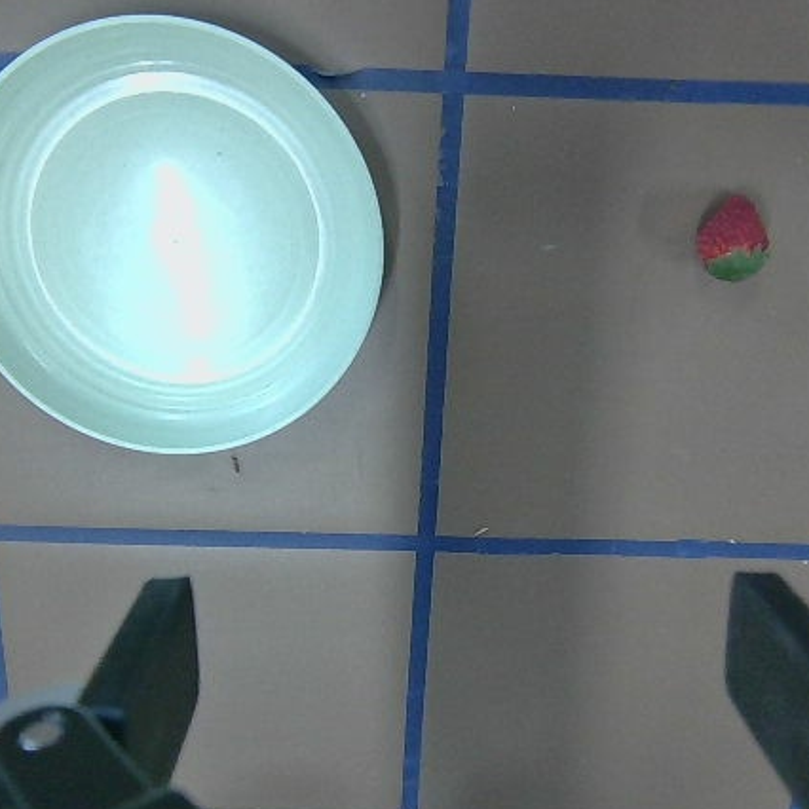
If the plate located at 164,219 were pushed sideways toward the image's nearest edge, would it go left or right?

left

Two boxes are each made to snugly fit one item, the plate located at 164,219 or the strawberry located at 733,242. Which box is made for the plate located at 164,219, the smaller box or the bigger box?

the bigger box

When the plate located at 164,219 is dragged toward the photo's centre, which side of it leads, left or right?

right

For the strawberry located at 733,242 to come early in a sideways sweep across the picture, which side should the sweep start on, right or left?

right

